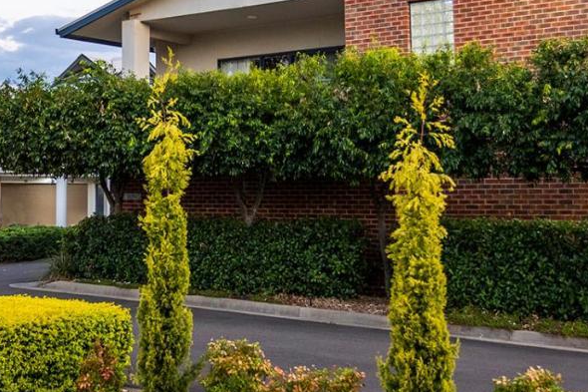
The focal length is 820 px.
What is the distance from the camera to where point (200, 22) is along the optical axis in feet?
61.6

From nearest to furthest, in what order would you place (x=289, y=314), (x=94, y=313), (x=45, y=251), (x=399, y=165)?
(x=399, y=165) < (x=94, y=313) < (x=289, y=314) < (x=45, y=251)

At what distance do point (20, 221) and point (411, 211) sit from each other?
35.4 m

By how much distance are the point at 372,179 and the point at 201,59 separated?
7839 millimetres

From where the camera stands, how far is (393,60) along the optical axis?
41.6ft

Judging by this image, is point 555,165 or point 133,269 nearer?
point 555,165

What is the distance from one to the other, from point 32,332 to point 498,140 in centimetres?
710

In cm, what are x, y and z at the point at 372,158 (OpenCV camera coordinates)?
(120, -60, 1270)

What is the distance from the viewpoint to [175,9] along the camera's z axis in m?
18.2

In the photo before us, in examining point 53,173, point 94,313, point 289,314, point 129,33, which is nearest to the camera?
point 94,313

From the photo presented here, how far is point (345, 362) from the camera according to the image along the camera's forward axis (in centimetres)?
1002

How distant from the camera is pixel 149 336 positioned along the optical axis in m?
7.21

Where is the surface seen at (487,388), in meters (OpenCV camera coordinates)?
(1.99, 1.97, 8.77)

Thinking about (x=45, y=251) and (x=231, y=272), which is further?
(x=45, y=251)

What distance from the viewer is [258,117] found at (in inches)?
541

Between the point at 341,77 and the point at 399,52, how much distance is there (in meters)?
1.24

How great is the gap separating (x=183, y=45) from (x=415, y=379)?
50.7 ft

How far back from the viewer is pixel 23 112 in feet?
50.6

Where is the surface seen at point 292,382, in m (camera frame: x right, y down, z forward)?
(-0.02, 1.41, 6.35)

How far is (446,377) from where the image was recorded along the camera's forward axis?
19.6 ft

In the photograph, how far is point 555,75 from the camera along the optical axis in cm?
1131

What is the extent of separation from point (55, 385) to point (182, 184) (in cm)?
225

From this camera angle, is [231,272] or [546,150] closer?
[546,150]
